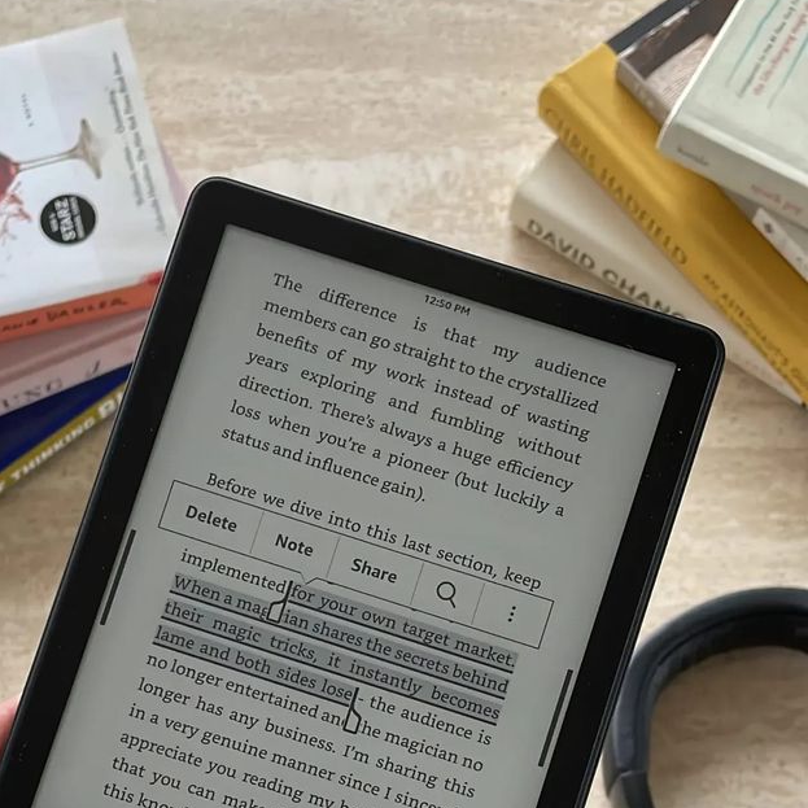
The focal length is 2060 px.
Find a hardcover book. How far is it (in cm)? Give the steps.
Position in the image: (619, 252)
Edges: (528, 177), (795, 397)
Size in pixels = sqrt((795 - 528)**2 + (397 - 177)**2) = 346 px
Physical size ~ 10.2 cm
Depth = focal length * physical size / size in pixels = 2060 * 10.2 / 346 = 60.7 cm
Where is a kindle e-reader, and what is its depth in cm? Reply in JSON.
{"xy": [346, 627], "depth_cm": 48.2}
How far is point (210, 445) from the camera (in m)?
0.48
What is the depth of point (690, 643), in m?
0.58
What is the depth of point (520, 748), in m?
0.48
